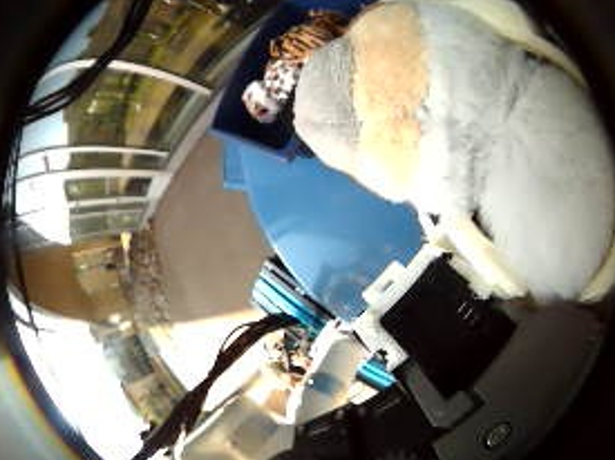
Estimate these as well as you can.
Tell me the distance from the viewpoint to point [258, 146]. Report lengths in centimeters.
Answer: 23.7 cm
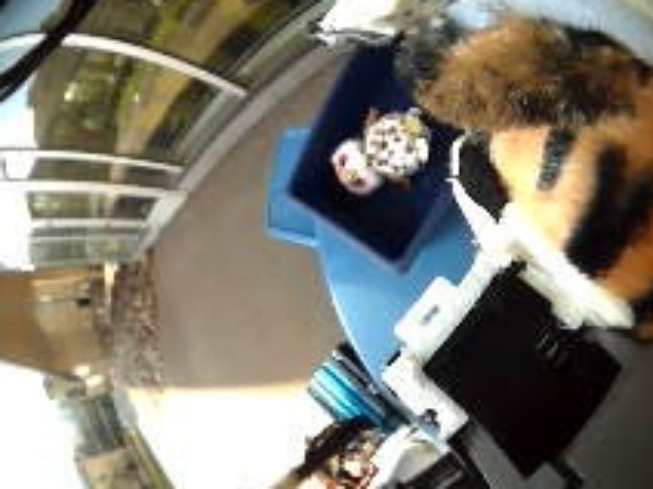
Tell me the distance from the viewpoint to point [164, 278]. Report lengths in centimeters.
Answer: 294.7 cm
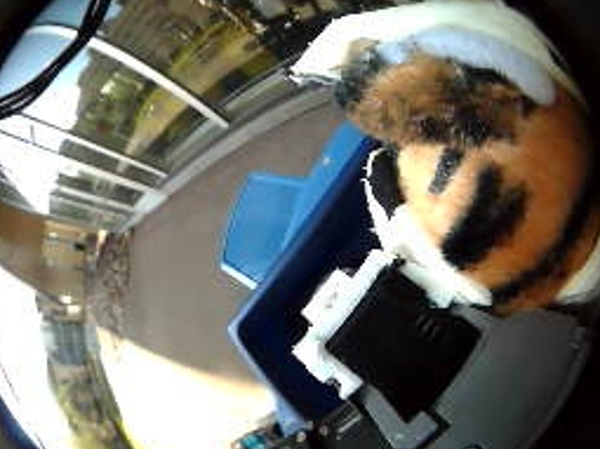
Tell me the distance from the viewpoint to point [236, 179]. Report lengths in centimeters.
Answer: 148.9 cm
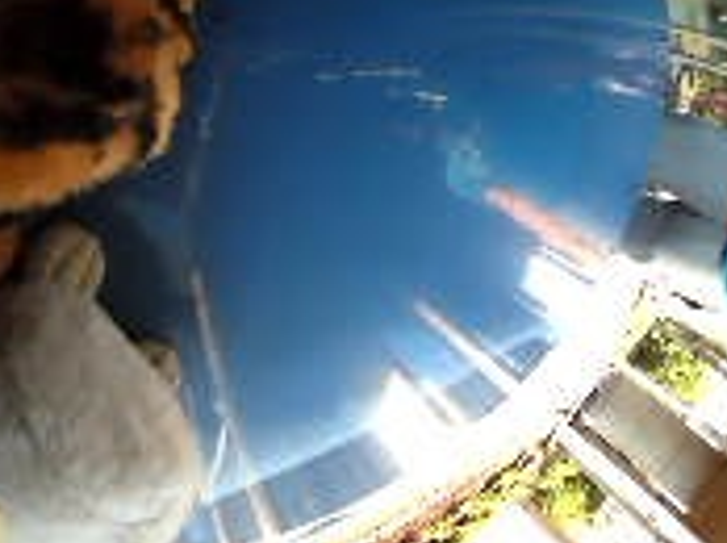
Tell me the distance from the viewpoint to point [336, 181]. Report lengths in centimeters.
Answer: 11.5 cm
